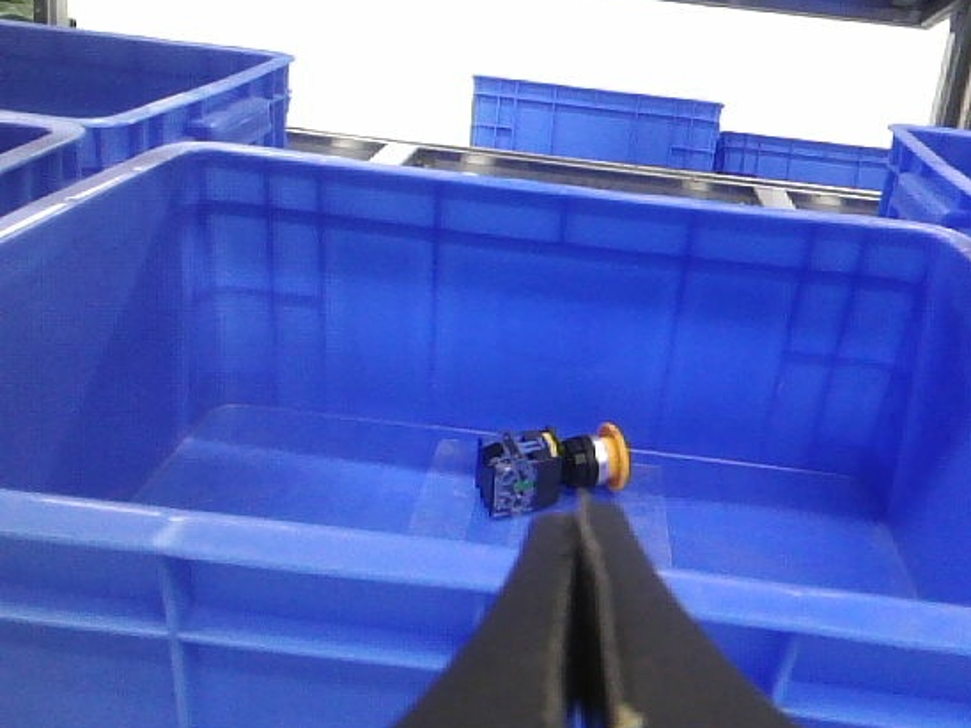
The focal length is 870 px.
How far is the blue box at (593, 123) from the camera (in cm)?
148.4
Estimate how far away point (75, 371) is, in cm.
38.3
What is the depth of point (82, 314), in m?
0.386
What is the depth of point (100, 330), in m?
0.400
